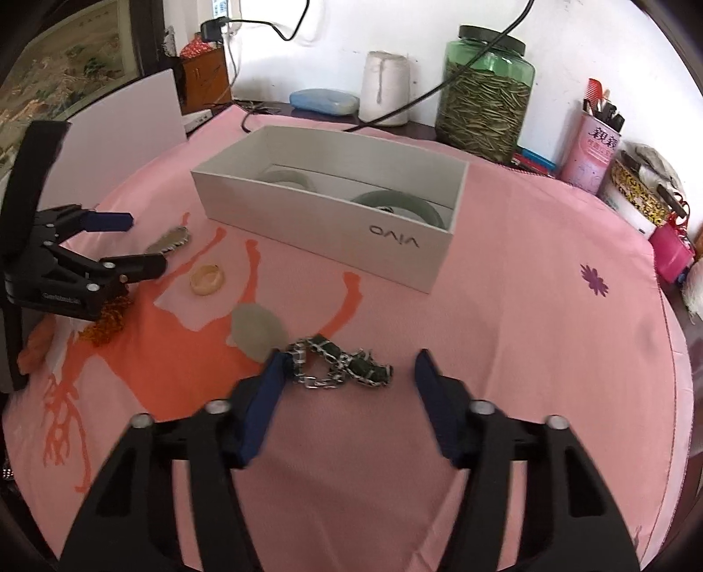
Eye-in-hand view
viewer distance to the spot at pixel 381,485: 0.090 meters
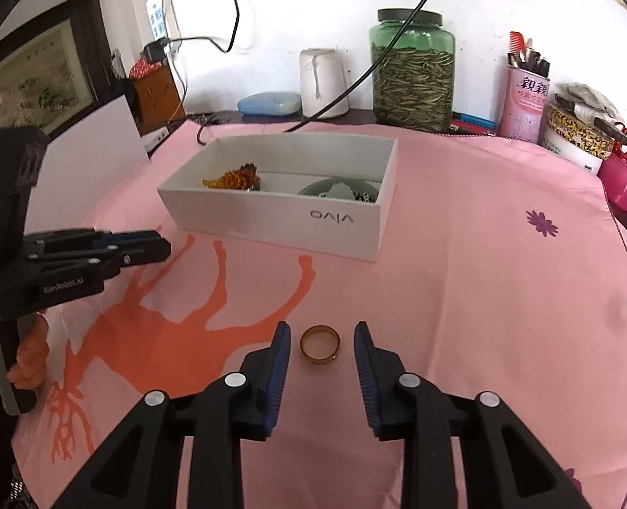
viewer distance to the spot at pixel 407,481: 0.041 meters
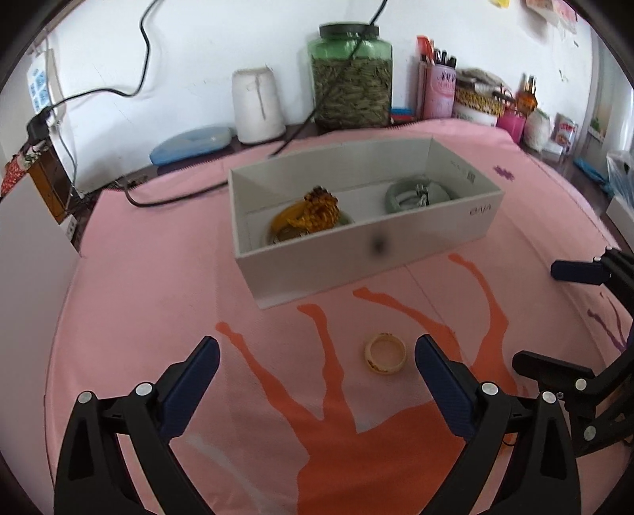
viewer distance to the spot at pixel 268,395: 0.108 meters
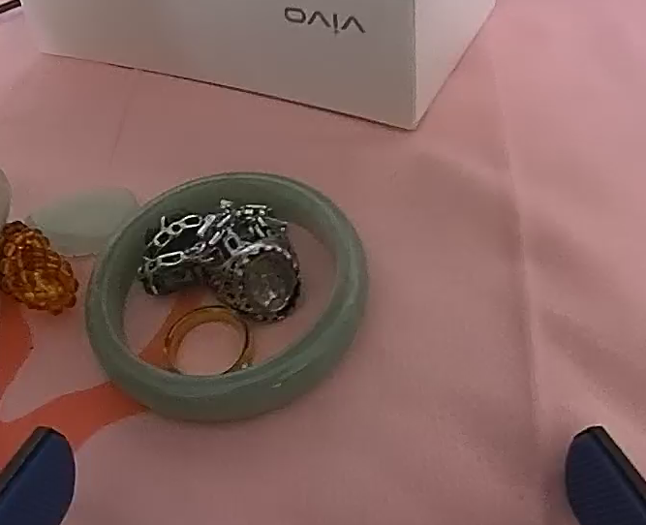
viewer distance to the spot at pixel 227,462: 0.122 meters
